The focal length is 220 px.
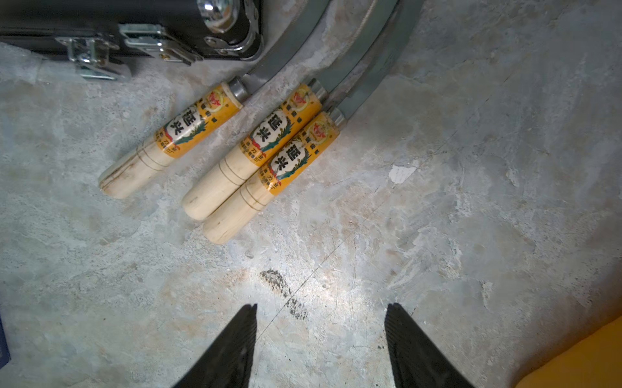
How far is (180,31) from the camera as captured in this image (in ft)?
0.422

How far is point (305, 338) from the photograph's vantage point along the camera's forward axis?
0.206 meters

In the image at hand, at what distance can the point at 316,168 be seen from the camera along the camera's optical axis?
0.587 ft

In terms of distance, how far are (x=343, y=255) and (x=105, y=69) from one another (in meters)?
0.218

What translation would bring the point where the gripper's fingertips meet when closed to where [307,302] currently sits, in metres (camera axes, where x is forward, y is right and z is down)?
(0.104, -0.009, 0.044)

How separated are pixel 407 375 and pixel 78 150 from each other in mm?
283

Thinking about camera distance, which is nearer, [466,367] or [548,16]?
[548,16]

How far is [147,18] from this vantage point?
0.120 meters

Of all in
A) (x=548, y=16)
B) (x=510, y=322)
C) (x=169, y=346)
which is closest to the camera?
(x=548, y=16)

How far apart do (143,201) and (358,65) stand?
211mm

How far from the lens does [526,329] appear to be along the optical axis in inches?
7.42

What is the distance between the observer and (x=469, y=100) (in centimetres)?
16.2

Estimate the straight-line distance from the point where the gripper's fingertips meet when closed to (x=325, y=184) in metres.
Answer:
0.102

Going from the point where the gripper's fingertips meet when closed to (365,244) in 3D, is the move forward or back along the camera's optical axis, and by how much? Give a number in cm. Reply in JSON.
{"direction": "forward", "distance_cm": 9.1}

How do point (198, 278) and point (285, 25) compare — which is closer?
point (285, 25)

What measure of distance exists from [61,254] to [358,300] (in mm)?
287

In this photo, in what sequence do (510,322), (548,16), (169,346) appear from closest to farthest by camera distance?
(548,16), (510,322), (169,346)

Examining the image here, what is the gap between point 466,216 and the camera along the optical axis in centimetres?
17.6

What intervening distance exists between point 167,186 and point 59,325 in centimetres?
19.1

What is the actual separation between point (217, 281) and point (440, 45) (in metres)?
0.257

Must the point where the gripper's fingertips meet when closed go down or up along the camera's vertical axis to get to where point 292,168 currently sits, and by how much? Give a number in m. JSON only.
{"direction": "up", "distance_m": 0.066}

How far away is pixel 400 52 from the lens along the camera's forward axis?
0.159 meters

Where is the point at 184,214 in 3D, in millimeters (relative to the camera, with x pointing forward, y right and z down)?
(194, -118, 19)

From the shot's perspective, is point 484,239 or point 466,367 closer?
point 484,239

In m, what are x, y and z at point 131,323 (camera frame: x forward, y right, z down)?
(0.218, -0.186, 0.124)

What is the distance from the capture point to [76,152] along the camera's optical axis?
191 millimetres

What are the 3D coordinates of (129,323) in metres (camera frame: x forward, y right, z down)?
(0.218, -0.188, 0.123)
